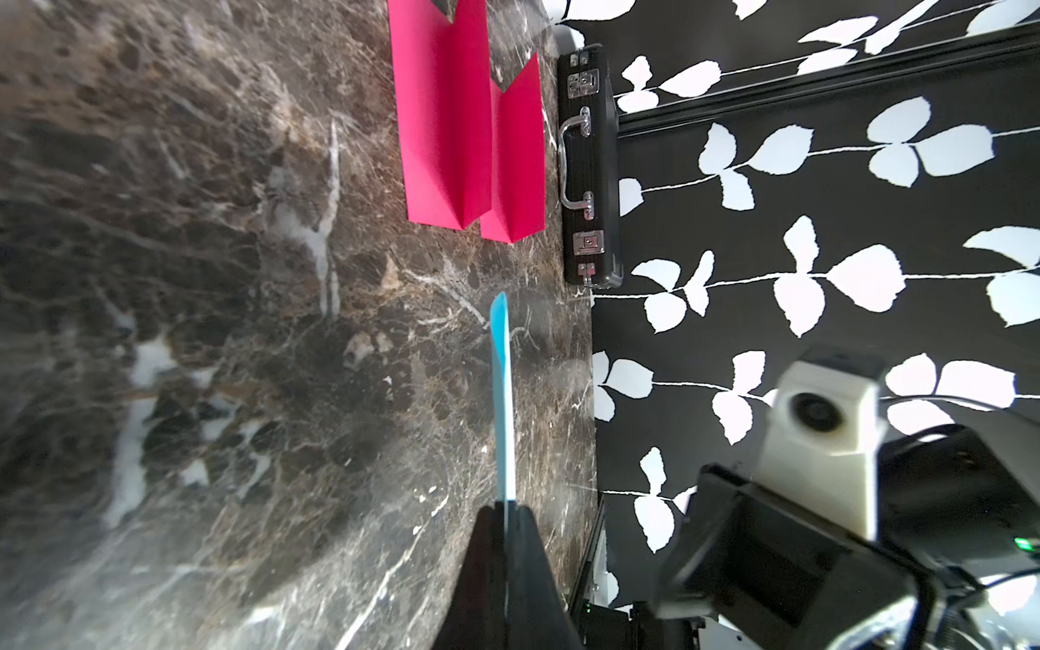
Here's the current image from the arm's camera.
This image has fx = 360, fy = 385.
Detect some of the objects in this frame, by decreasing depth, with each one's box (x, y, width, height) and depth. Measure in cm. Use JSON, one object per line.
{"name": "black briefcase", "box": [557, 44, 66, 244], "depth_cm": 48.1}
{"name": "pink folded paper", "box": [388, 0, 157, 243], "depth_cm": 20.4}

